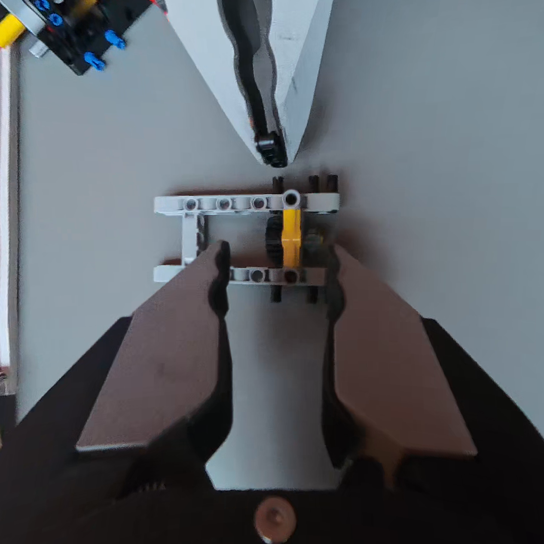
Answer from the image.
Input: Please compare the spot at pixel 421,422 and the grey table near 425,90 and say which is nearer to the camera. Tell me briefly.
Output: Closer: the spot at pixel 421,422
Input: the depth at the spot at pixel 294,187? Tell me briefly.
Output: 6.7 inches from the camera.
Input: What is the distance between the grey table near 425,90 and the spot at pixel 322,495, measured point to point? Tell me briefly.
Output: Approximately 7.3 inches.
